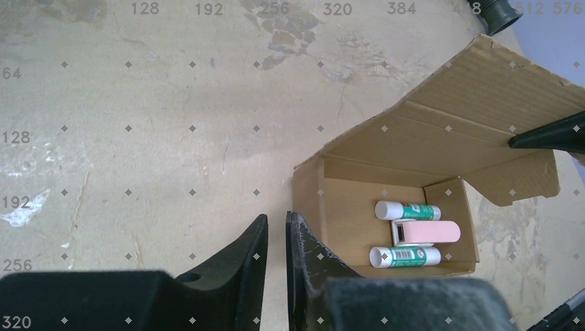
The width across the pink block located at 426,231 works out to 24 millimeters.
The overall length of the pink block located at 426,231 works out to 70 millimeters.
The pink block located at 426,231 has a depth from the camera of 297 millimeters.
